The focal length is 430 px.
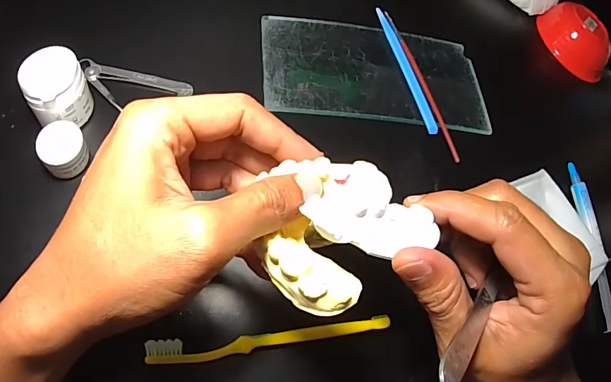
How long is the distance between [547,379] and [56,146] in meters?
0.321

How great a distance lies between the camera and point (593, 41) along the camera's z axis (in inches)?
16.47

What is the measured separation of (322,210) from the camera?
0.179m

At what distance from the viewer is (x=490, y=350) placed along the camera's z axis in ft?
0.568

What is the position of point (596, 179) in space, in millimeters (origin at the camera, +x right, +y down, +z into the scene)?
(433, -29, 536)

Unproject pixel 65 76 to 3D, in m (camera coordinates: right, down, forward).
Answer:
(-0.153, -0.079, 0.245)

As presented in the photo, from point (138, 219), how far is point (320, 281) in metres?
0.075

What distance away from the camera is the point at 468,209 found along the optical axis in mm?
171

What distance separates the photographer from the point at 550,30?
442mm

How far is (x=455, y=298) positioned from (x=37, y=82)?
0.272m

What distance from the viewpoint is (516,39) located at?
0.495 m

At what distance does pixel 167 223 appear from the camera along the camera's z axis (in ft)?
0.471

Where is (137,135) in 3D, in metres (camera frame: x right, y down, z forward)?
(-0.064, -0.022, 0.157)

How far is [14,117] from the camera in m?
0.280

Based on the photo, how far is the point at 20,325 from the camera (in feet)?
0.438
